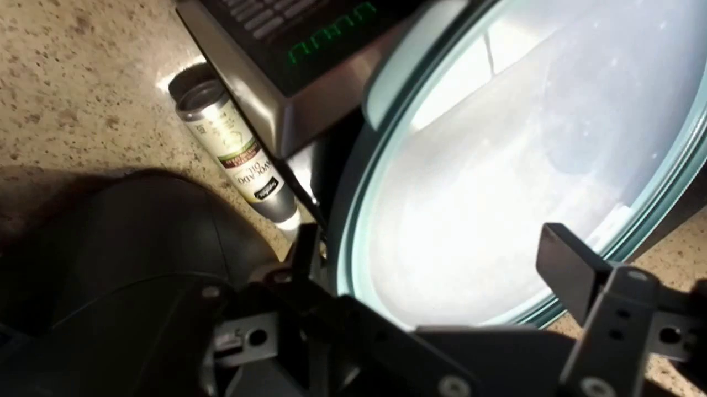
Measure how much further back the surface at [226, 264] is relative to the surface at [592, 257].
Answer: 20.3 cm
What depth does the camera see the surface at [330, 60] at?
Answer: 16.7 cm
Checking: how far is the surface at [219, 97] from my camera right now?
Answer: 35.9 cm
Guess how far the surface at [289, 20] is from the lens.
Answer: 20.9 cm
Who's farther from the camera here, the surface at [330, 30] or the surface at [454, 352]?
Answer: The surface at [330, 30]
